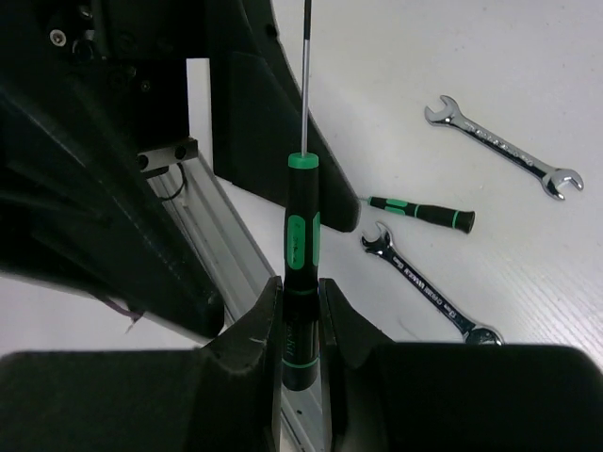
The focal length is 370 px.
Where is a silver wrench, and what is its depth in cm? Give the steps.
Pixel: (551, 176)
Opposite edges: (440, 111), (563, 183)
Size in the image = √((563 − 440)² + (183 − 111)²) = 143 px
True size ≈ 12.4 cm
Depth = focal length × true size ÷ size in the image = 370 × 12.4 ÷ 143 = 32.1 cm
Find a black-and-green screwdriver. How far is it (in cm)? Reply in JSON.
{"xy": [302, 216], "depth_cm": 12.1}
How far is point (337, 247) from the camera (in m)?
0.376
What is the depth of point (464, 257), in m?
0.318
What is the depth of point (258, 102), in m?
0.152
